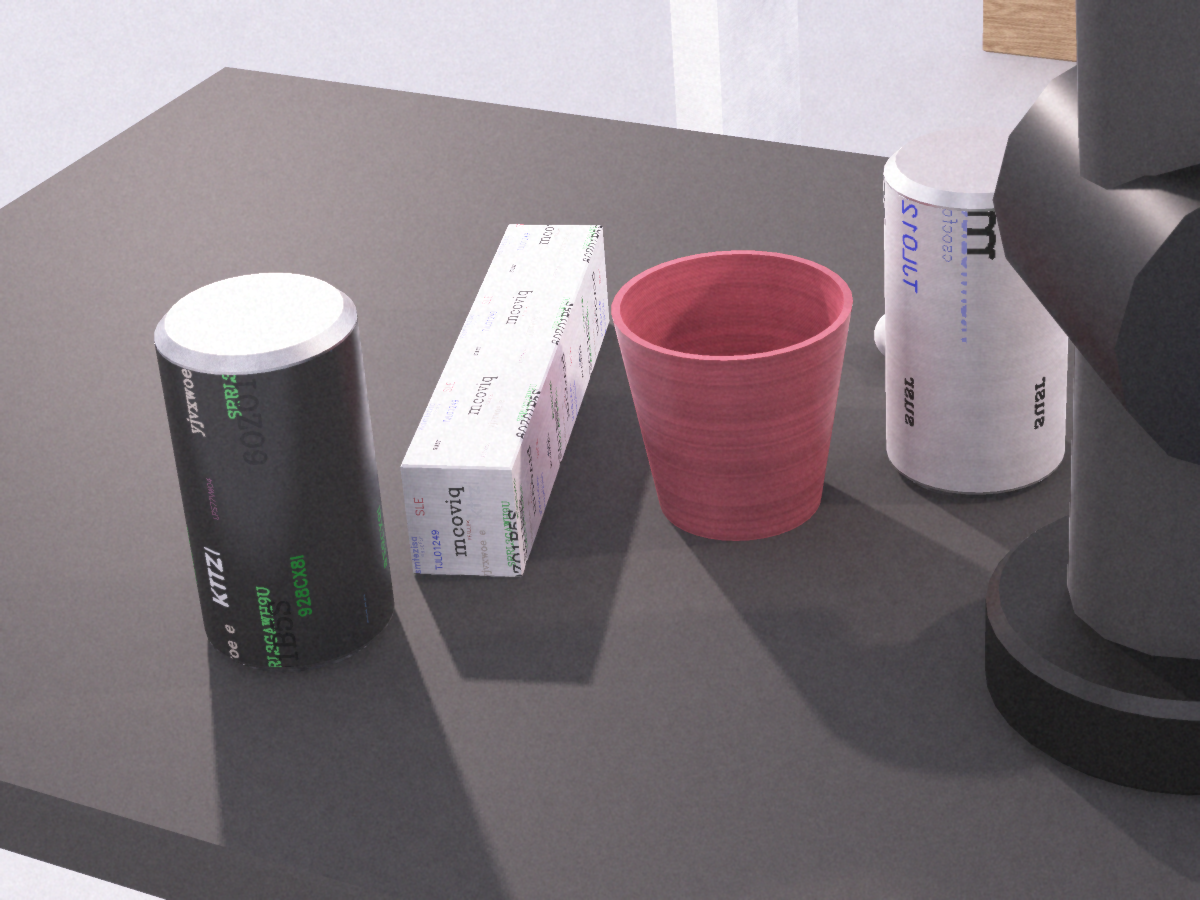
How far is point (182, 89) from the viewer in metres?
3.674

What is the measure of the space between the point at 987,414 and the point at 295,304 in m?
0.252

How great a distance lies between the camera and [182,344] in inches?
31.39

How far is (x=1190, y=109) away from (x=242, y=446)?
1.031 feet

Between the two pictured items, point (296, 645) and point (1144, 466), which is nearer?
point (1144, 466)

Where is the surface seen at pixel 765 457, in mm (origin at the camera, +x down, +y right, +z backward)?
(3, 58, -879)

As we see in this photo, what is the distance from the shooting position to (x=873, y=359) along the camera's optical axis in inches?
39.92

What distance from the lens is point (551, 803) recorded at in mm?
778

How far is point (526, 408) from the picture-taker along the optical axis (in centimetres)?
90.4

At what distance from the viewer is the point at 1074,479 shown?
2.536 ft

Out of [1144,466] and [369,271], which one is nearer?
[1144,466]

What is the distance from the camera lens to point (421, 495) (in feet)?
2.885

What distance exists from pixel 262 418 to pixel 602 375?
0.248 m

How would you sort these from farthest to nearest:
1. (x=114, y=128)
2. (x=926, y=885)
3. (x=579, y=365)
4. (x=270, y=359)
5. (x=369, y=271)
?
1. (x=114, y=128)
2. (x=369, y=271)
3. (x=579, y=365)
4. (x=270, y=359)
5. (x=926, y=885)

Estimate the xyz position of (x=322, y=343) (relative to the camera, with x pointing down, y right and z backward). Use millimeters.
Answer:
(-34, -88, -797)

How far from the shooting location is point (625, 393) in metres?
1.003

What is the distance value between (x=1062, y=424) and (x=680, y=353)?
0.512 ft

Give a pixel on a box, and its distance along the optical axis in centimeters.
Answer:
(506, 404), 90.7 centimeters
